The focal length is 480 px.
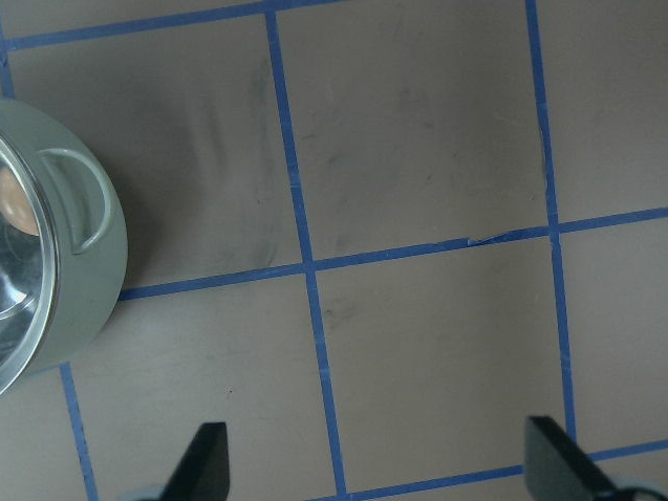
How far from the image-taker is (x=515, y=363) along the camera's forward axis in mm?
476

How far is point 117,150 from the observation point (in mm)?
442

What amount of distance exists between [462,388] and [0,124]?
1.438 feet

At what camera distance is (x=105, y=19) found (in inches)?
16.86

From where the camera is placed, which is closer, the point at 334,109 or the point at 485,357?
the point at 334,109

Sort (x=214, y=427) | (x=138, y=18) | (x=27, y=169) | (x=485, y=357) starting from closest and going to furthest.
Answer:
(x=214, y=427) < (x=27, y=169) < (x=138, y=18) < (x=485, y=357)

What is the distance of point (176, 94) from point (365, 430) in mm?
365

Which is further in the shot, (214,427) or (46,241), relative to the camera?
(46,241)

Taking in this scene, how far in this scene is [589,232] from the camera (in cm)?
46.3

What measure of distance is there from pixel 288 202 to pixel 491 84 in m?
0.217

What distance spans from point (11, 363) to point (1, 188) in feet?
0.447

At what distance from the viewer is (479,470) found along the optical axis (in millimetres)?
489

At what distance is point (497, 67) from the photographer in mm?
443

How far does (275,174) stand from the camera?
0.448m

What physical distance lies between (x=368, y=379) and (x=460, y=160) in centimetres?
22.8

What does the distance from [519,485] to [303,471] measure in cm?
22.1

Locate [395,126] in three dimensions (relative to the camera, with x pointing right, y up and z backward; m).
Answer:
(0.057, 0.115, -0.446)

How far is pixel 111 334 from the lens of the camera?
1.515ft

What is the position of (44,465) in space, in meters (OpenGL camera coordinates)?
(-0.283, -0.211, -0.476)

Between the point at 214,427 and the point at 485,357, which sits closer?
the point at 214,427

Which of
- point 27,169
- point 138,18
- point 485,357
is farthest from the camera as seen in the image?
point 485,357

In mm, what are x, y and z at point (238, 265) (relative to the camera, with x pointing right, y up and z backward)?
(-90, -14, -457)

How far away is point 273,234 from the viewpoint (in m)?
0.455
